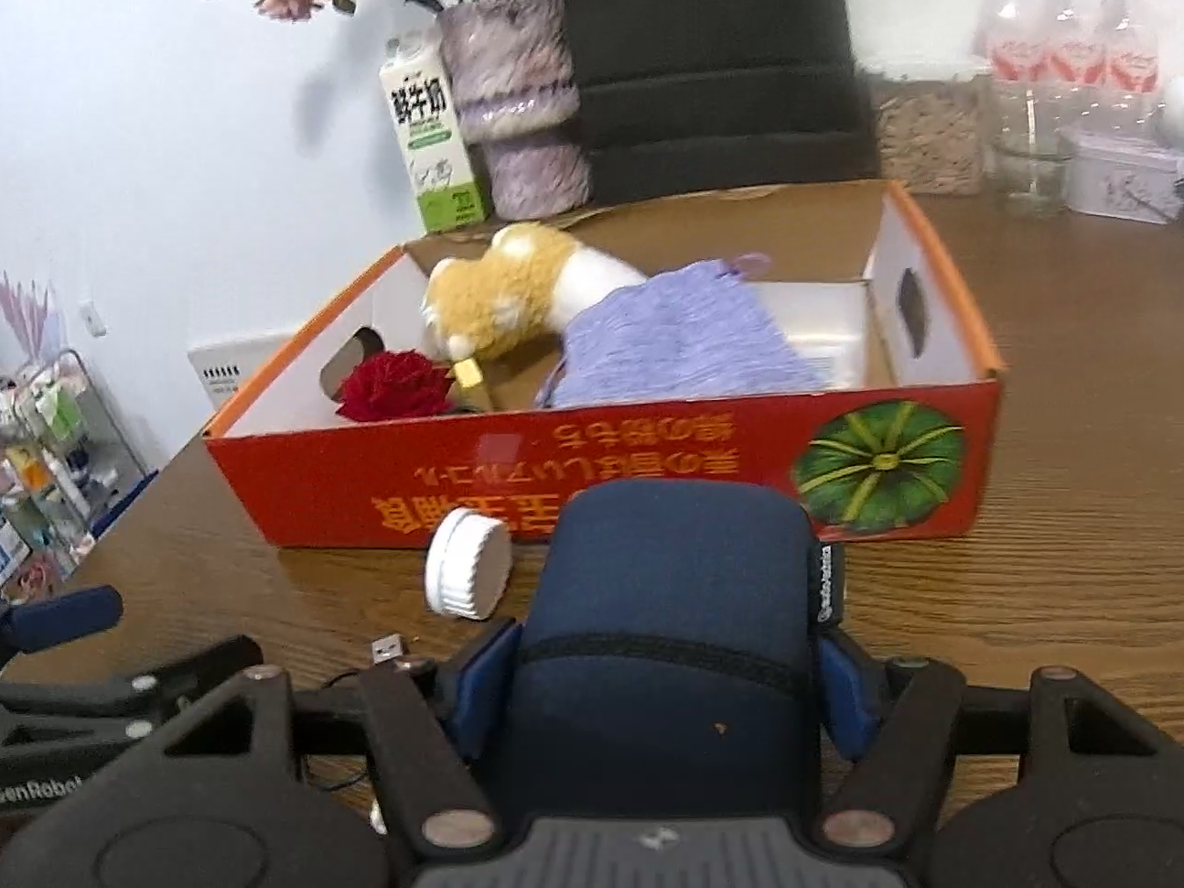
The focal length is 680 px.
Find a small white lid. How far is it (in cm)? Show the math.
Location: (469, 560)
Edge pixels: (460, 616), (476, 512)
Apparent size = sqrt((476 - 460)**2 + (616 - 512)**2) = 105 px
True size ~ 3.8 cm
Distance = focal length * true size / apparent size = 680 * 3.8 / 105 = 24.6 cm
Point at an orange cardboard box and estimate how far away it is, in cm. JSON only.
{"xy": [887, 453], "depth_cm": 21.6}
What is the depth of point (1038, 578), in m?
0.220
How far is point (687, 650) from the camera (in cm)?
10.9
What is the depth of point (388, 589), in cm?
27.4
